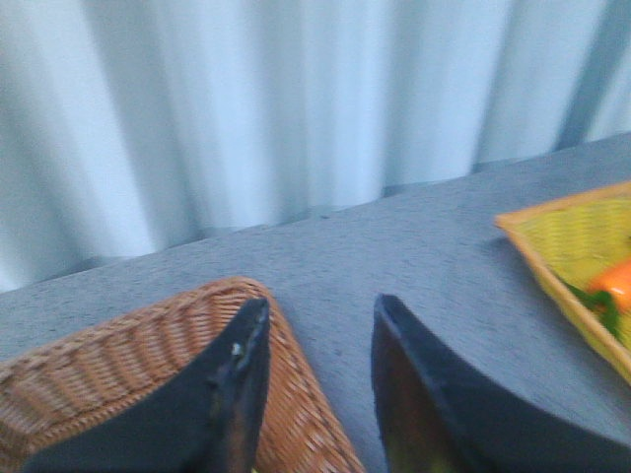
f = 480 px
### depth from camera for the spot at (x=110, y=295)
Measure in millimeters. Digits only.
482

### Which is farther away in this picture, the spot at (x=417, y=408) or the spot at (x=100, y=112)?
spot at (x=100, y=112)

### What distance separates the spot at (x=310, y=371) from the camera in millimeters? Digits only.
345

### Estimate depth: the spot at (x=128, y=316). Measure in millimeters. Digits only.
382

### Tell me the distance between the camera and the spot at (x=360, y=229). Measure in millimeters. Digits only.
555

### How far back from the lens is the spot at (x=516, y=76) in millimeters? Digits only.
596

